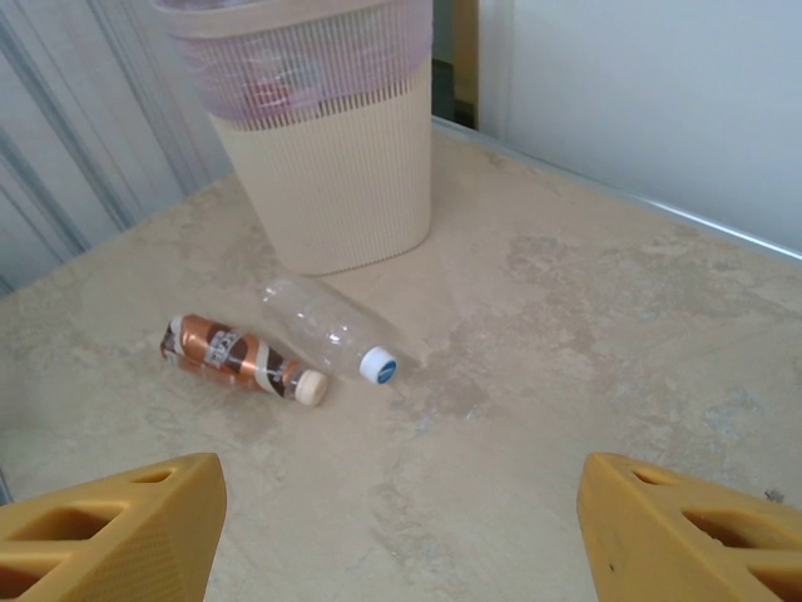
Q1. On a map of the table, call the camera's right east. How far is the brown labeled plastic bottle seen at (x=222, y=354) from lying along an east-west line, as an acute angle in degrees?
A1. About 21°.

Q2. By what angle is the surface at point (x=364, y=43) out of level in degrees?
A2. About 85°.

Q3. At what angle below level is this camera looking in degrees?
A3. About 47°.

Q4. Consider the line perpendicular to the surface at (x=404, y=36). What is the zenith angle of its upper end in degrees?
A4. About 85°.

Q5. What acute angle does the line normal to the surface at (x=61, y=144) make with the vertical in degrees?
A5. About 89°.

